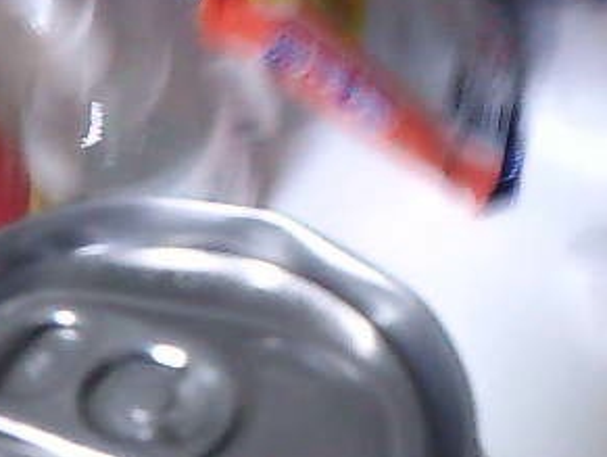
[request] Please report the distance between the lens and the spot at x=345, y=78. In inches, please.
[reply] 13.7 inches.
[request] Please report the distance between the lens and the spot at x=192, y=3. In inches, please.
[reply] 15.4 inches.
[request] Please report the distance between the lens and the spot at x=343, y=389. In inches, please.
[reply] 2.9 inches.
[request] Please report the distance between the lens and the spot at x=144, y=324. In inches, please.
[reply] 3.1 inches.
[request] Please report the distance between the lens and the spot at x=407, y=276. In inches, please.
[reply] 16.0 inches.
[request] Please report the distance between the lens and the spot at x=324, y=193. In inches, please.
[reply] 17.3 inches.
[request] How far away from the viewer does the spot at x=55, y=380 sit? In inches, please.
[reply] 2.9 inches.
